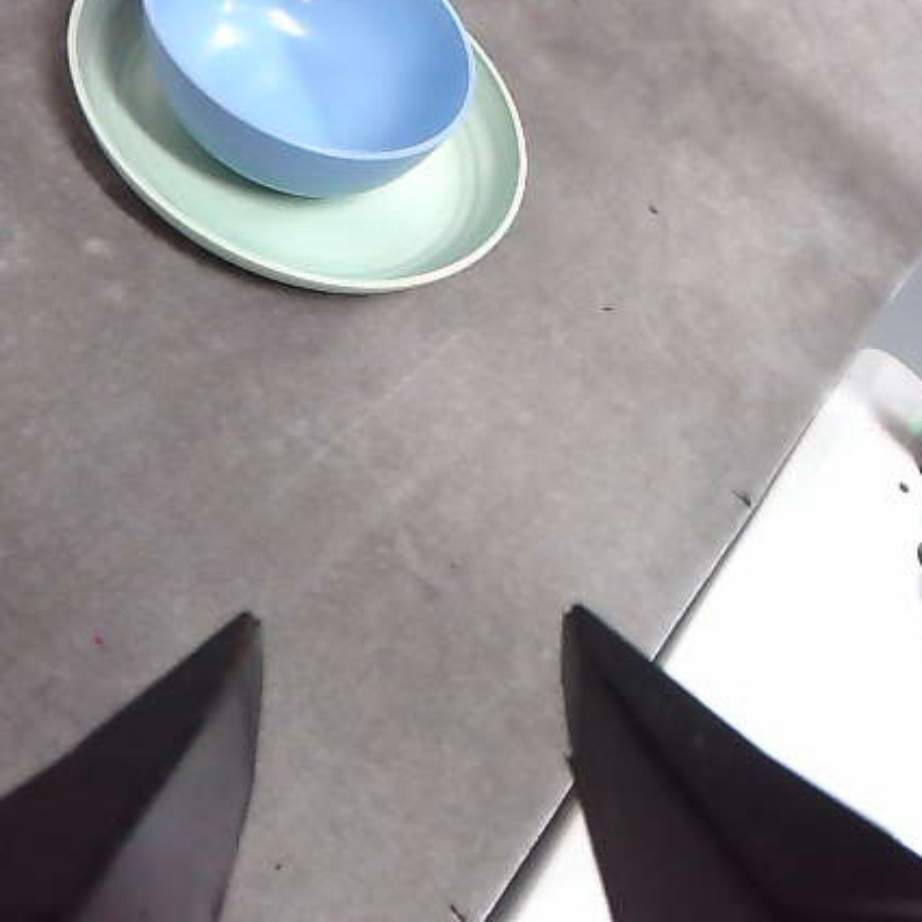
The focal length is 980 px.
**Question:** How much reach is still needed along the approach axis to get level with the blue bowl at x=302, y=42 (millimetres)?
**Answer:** 373 mm more.

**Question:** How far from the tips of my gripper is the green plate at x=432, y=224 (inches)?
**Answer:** It measures 13.1 in.

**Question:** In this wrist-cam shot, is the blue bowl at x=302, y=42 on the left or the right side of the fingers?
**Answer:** Pretty sure it's left.

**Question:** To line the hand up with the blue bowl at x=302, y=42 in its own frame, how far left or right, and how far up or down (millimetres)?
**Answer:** Shift 52 mm to the left and 67 mm up.

